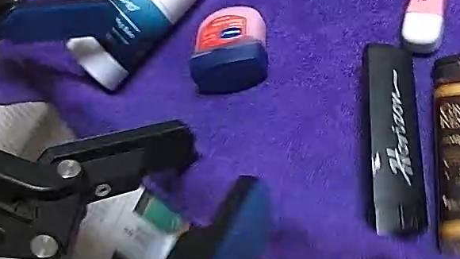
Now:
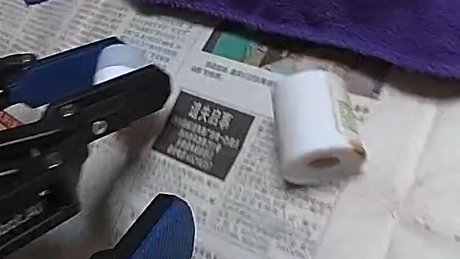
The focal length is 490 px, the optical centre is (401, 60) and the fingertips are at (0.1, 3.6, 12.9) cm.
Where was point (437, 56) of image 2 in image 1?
out of view
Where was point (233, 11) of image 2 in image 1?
[154, 186]
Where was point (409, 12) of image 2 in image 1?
[302, 255]
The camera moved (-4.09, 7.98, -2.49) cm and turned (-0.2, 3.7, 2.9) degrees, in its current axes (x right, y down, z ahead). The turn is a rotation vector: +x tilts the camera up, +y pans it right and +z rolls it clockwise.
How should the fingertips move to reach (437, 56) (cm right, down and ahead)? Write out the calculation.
Match in image 1: out of view, so can't triangulate
Depth by eye ≈ 17.3 cm
Right of the camera = (x - centre x) * depth / focal length = (437 - 401) * 17.3 / 490 = 1.3 cm
Down from the camera = (y - centre y) * depth / focal length = (56 - 60) * 17.3 / 490 = -0.1 cm
Offset = (right, down, depth) - fingertips = (1.3, -0.1, 17.3) - (0.1, 3.6, 12.9) = (1.2, -3.7, 4.4) cm
If I closed now, would that point be between the fingertips? no
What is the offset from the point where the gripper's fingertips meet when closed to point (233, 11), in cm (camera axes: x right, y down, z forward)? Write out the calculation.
Match in image 1: (154, 186)
Lens distortion: too large to triangulate
Depth by eye ≈ 20.4 cm
Right of the camera ≈ -7.3 cm
Down from the camera ≈ -2.1 cm
Offset = (right, down, depth) - fingertips = (-7.3, -2.1, 20.4) - (0.1, 3.6, 12.9) = (-7.4, -5.7, 7.5) cm
If I closed now, would that point be between the fingertips? no
